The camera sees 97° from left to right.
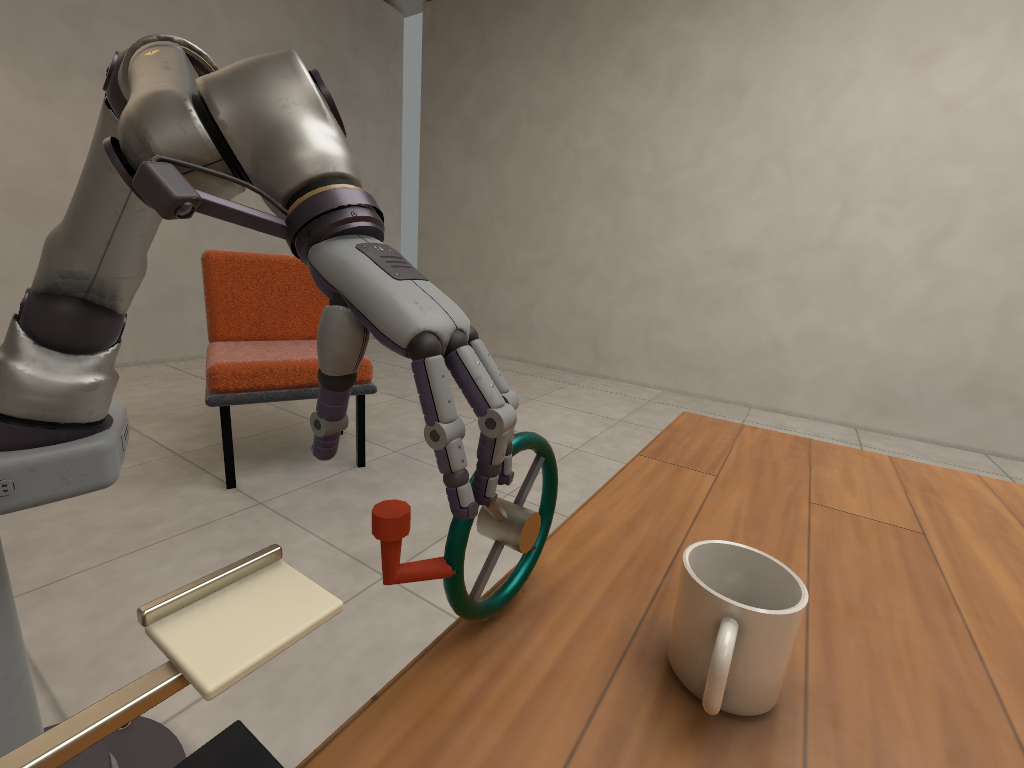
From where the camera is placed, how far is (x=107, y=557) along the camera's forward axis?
5.313 feet

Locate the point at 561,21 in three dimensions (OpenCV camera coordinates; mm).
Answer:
(501, -3668, 4624)

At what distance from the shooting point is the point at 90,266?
573 mm

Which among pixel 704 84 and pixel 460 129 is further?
pixel 460 129

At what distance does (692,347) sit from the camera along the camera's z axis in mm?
4461

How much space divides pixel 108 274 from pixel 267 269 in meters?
2.071

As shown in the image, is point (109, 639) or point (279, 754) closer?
point (279, 754)

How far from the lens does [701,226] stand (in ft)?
13.912

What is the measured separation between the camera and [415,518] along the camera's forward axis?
6.599 feet

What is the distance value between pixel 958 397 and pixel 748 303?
164.4 cm

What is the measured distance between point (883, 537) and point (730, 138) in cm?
437.6

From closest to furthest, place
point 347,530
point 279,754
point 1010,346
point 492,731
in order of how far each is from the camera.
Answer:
point 492,731 → point 279,754 → point 347,530 → point 1010,346

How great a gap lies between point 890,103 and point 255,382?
468.8 cm

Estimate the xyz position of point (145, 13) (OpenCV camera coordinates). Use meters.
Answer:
(-2.989, -3.022, 3.728)

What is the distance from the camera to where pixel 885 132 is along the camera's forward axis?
345.1cm

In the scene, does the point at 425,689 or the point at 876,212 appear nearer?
the point at 425,689

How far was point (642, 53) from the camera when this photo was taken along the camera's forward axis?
4.268 m

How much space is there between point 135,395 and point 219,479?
69.86 inches

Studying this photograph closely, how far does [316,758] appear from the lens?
0.931ft

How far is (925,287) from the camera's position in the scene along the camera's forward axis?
136.75 inches

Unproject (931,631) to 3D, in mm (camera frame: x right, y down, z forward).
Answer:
(397, 234, 432)

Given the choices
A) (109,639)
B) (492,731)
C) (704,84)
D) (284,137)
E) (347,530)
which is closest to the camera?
(284,137)

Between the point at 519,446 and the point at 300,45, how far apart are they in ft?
20.065
